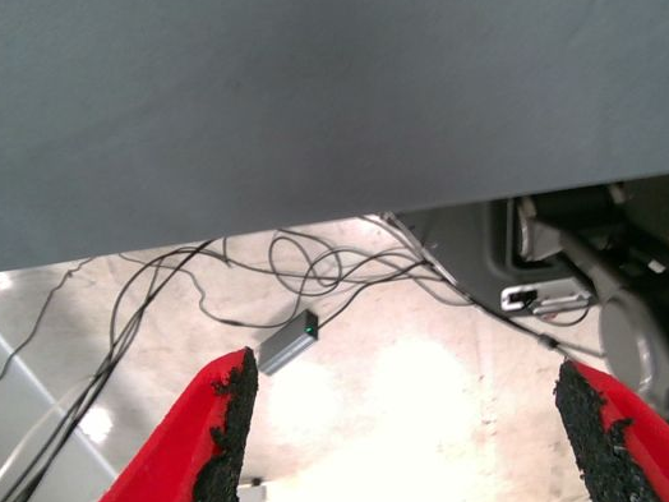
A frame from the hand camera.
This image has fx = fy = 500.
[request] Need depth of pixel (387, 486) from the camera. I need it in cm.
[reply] 198.4cm from the camera.
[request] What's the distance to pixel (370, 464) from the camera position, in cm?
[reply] About 188.8cm.
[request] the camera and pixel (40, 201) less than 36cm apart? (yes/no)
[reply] Yes.
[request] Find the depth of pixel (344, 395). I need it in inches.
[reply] I'd say 64.9in.
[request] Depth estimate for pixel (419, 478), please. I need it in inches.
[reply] 76.6in.
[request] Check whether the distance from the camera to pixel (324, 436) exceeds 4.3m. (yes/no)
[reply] No.
